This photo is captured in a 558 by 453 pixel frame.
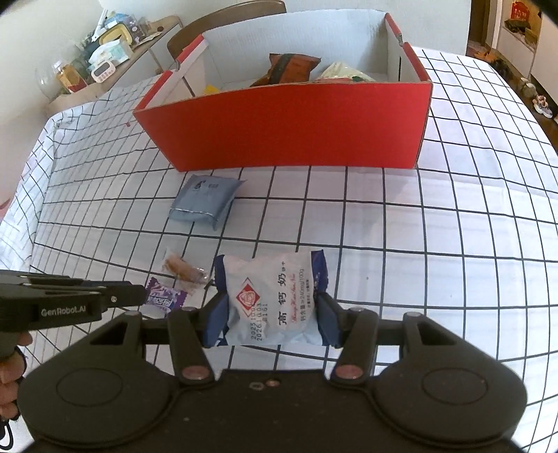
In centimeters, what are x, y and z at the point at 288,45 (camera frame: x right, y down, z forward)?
(2.2, -28.4, 30.7)

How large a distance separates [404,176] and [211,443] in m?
0.263

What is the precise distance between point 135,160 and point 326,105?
31.4 centimetres

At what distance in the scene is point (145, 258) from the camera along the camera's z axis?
26.5 cm

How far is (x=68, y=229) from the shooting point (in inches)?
13.21

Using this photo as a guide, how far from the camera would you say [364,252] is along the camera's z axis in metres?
0.212

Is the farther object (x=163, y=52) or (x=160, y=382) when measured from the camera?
(x=163, y=52)

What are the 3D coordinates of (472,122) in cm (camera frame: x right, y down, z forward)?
(26.2, -15.2, 24.3)

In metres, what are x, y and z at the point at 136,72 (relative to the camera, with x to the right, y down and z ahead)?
(-0.462, -0.554, 0.653)

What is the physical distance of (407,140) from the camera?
7.82 inches

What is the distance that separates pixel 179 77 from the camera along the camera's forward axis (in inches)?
10.62

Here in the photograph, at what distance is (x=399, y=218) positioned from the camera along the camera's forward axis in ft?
0.710

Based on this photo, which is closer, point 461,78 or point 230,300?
point 230,300

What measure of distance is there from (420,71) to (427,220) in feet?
0.435

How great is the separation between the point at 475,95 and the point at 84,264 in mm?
623

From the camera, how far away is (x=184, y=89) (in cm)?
28.7

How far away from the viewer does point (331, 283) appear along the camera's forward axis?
0.207 metres

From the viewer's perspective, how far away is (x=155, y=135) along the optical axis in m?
0.245

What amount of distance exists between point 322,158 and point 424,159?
11.4 centimetres

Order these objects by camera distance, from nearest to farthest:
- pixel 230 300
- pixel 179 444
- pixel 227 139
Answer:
pixel 179 444, pixel 230 300, pixel 227 139

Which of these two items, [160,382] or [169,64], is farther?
[169,64]

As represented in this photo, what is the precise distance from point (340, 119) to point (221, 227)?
15.2cm

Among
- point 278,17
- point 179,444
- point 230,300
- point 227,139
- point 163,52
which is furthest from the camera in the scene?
point 163,52
